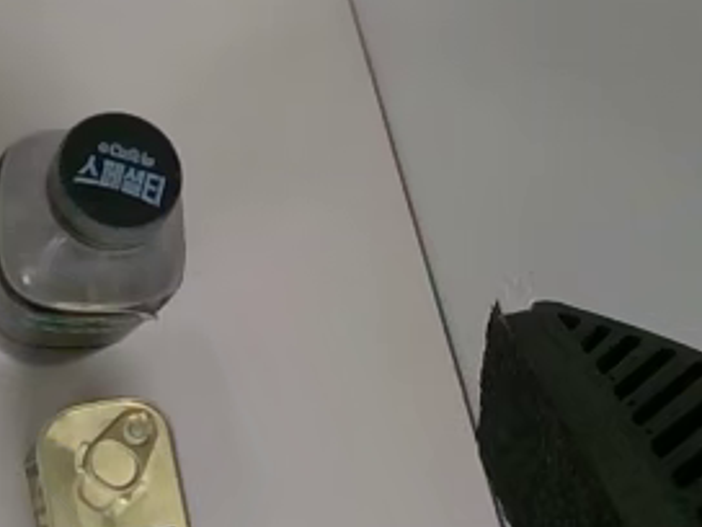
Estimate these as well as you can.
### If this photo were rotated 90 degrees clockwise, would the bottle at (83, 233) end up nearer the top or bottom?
top

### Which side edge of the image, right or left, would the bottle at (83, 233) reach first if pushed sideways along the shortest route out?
left

